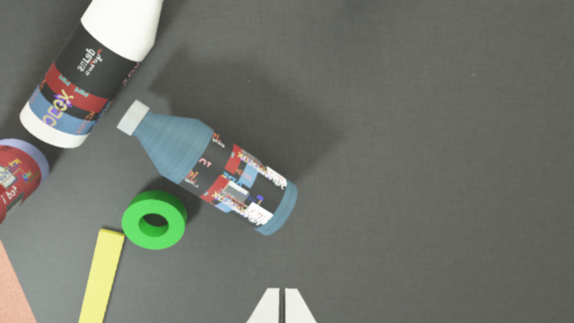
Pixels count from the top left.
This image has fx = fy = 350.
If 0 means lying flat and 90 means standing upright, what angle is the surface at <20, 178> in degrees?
90
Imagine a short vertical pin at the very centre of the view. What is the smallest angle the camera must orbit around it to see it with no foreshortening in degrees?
63
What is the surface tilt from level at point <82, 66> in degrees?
7
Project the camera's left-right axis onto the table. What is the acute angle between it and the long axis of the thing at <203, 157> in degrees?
40
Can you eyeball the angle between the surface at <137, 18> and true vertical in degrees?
58
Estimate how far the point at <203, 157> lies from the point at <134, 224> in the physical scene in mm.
132
